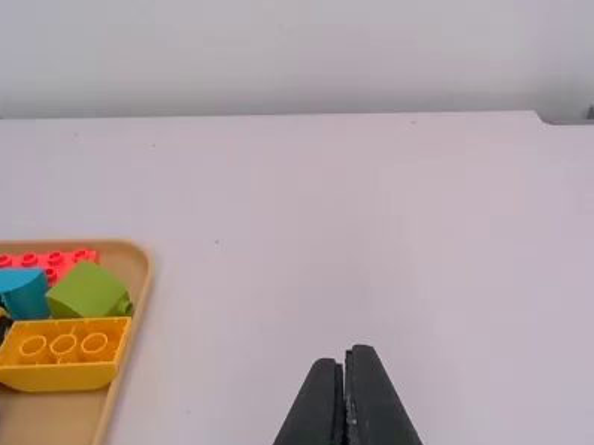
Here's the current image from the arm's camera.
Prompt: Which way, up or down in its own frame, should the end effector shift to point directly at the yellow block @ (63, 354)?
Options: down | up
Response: down

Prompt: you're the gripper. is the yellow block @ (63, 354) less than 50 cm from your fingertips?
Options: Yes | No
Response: Yes

